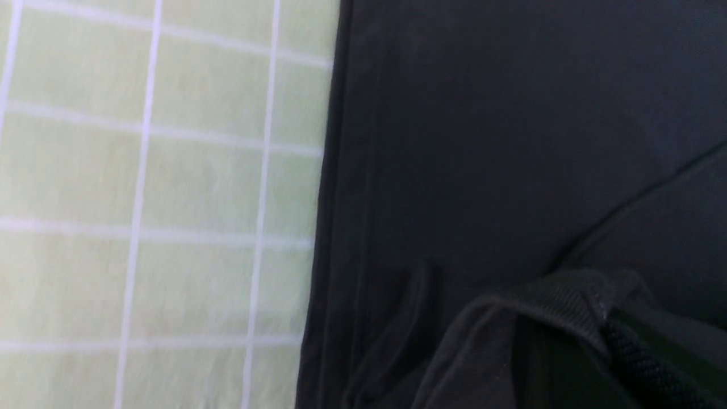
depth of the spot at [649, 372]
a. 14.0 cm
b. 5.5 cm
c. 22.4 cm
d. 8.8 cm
d
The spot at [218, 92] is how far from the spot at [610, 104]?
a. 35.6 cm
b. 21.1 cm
b
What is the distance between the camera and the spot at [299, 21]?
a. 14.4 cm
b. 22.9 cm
b
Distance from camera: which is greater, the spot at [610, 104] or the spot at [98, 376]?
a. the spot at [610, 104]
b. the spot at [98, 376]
a
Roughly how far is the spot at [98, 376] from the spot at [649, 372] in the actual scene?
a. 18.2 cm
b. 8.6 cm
a
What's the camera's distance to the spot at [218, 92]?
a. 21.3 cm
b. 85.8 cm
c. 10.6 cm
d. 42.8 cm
a
